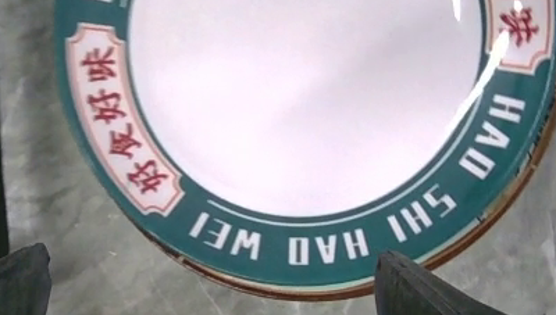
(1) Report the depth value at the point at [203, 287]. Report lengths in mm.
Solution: 325 millimeters
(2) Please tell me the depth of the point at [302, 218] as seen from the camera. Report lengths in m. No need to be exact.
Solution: 0.27 meters
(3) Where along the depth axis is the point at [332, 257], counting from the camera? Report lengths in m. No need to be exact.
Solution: 0.26 meters
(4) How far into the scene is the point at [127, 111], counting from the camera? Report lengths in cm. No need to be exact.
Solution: 26 centimeters
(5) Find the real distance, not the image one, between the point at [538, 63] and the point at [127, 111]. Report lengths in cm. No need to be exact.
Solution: 17 centimeters
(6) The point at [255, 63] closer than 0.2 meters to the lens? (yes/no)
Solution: no
